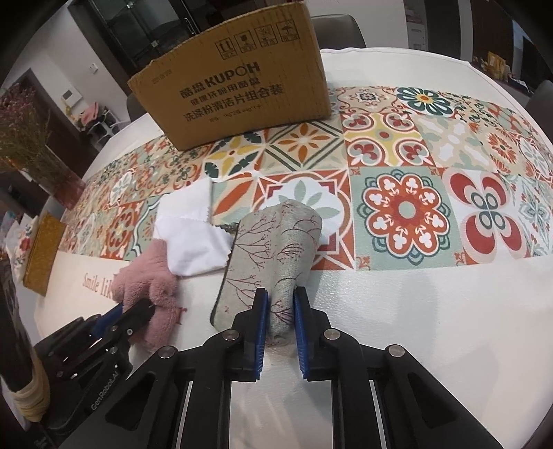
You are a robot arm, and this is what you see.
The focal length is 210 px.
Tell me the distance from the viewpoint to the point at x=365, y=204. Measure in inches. Around 6.4in.
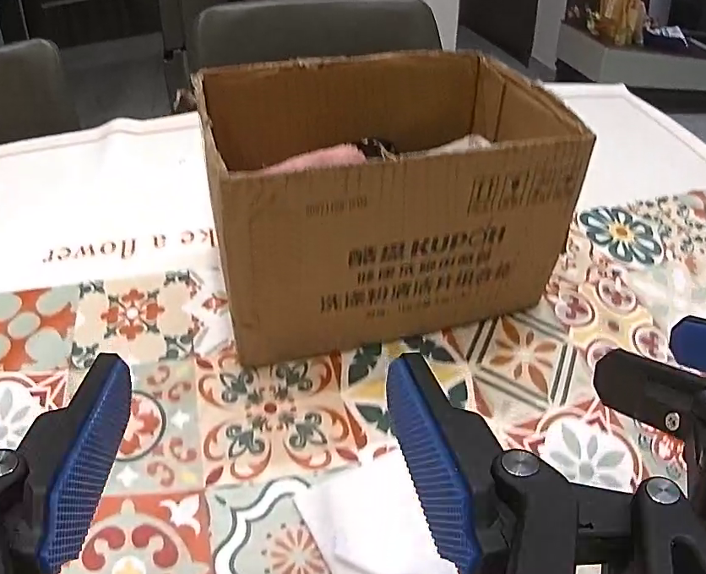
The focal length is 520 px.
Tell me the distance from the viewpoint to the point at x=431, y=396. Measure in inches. Around 4.1in.
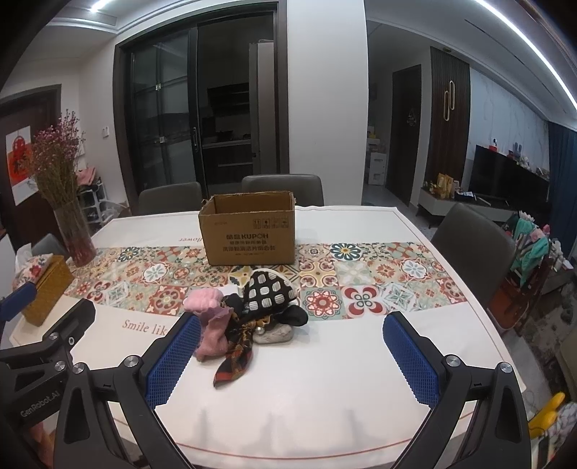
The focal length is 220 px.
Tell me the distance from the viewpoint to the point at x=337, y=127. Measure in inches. Around 56.8in.
